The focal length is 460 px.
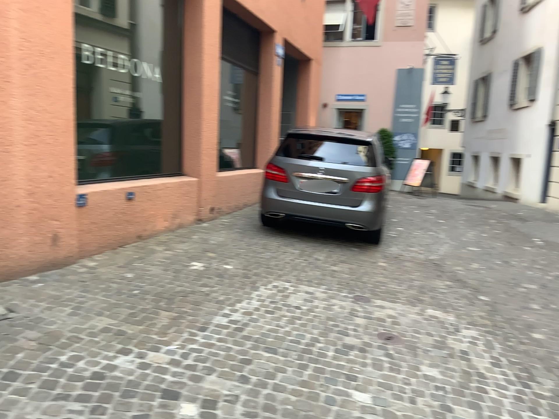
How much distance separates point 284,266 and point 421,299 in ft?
4.67

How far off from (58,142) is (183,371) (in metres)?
2.31

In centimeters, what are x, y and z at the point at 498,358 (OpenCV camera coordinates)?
(163, 108, 338)

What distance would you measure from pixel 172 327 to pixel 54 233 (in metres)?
1.52

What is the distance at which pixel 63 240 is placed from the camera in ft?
13.3

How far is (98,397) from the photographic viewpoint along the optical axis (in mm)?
2270

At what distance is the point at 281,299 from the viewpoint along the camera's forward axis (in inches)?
157

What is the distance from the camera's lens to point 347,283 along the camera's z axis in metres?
4.64

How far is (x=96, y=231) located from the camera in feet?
14.7

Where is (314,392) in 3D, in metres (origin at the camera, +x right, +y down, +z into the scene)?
(0.22, 1.03, 2.61)

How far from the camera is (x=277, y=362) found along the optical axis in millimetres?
2883

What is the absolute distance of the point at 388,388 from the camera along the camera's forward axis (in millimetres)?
2766

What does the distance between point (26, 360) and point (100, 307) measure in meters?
0.88

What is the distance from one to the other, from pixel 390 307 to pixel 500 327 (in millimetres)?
924

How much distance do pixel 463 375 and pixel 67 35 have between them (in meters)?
3.93

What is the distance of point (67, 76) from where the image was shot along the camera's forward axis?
3836 millimetres

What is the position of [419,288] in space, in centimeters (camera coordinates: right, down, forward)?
(149, 81, 477)

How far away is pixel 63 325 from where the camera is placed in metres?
2.97
